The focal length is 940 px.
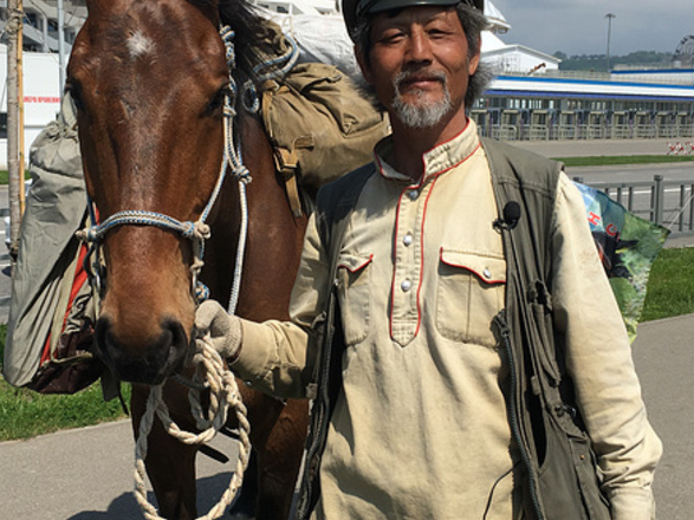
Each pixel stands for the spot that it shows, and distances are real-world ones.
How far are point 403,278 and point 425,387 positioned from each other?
0.26 meters

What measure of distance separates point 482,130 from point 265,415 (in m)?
42.3

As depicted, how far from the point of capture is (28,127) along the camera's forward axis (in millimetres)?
29335

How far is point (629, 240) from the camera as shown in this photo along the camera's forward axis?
2568mm

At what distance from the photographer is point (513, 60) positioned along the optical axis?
5615 cm

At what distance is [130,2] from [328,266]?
0.86 metres

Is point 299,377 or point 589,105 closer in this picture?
point 299,377

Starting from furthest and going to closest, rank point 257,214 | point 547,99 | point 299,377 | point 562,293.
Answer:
point 547,99 > point 257,214 > point 299,377 > point 562,293

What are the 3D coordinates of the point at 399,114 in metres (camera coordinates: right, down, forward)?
(0.12, -0.35, 2.24)

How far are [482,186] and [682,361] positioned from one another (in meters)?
6.08

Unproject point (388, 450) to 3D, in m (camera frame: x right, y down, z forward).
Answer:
(0.10, 0.46, 2.25)

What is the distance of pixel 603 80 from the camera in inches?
2336

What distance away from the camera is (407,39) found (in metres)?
2.21

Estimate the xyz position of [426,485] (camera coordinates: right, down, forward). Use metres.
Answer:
(0.18, 0.53, 2.20)

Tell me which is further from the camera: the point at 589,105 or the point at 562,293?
the point at 589,105

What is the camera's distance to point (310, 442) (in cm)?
245

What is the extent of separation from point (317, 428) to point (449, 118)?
0.85 metres

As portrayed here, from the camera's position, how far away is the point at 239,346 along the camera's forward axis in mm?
2438

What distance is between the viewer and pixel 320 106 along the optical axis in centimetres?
377

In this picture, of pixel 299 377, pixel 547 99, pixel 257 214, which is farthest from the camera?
pixel 547 99

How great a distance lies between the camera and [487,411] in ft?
7.18

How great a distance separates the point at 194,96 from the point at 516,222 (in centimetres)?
87

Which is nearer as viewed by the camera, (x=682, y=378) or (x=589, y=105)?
(x=682, y=378)
